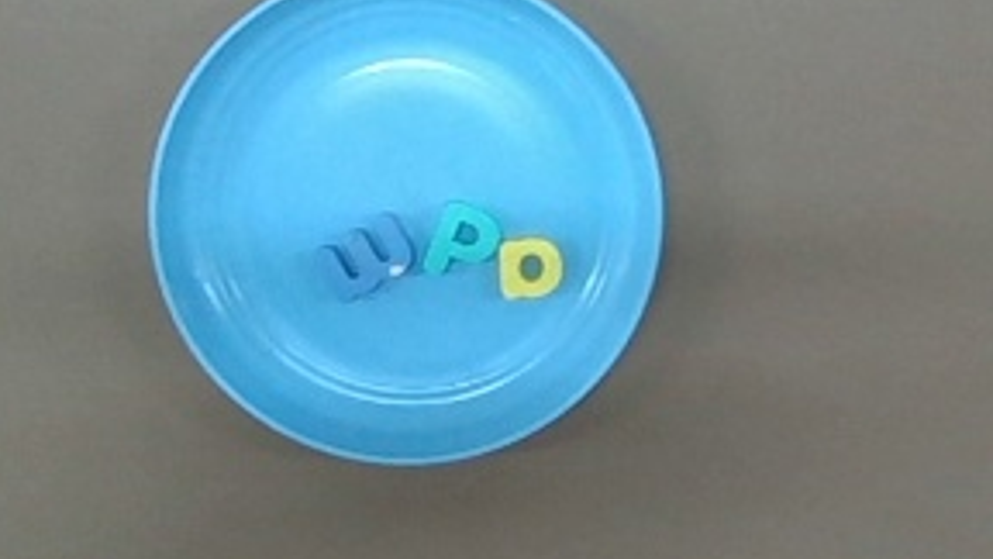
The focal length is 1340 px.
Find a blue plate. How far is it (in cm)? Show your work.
Location: (387, 101)
Opposite edges: (149, 212), (660, 212)
Size in the image = 660 - 149 = 511 px
True size ≈ 19.7 cm
Depth = focal length * true size / size in the image = 1340 * 19.7 / 511 = 51.7 cm
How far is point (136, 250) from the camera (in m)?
0.537
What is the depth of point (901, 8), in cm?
54.0
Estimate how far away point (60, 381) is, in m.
0.541
